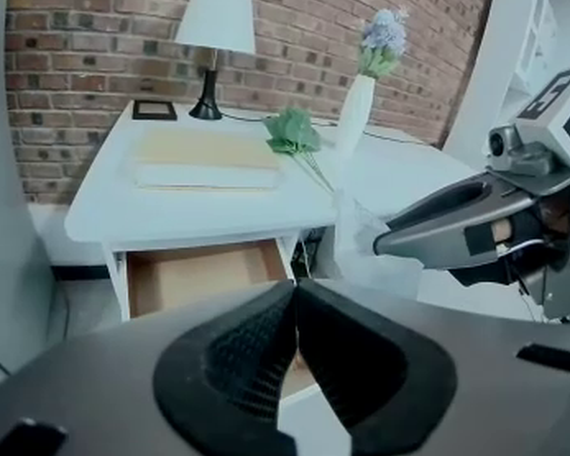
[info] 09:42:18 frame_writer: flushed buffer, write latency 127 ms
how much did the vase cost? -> can't tell from the photo.
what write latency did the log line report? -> the log line reported a write latency of 127 ms.
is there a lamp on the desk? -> yes, there's a lamp standing at the back of the desk.
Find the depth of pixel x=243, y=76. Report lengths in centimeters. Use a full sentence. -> Relative to the camera, pixel x=243, y=76 sits at a depth of 73.1cm.
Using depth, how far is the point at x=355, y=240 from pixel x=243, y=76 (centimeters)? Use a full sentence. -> The vector from the point at x=355, y=240 to pixel x=243, y=76 has a length of 79.2cm.
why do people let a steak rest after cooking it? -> resting helps the meat hold on to its juices when you cut it.
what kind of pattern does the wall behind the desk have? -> it has a brick pattern with rows of reddish-brown bricks and lighter joints.
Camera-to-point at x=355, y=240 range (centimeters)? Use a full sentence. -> In camera coordinates, the point at x=355, y=240 has a depth of 16.5cm.
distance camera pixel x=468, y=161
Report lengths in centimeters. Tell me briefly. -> The estimated depth of pixel x=468, y=161 from the camera is 135.1cm.
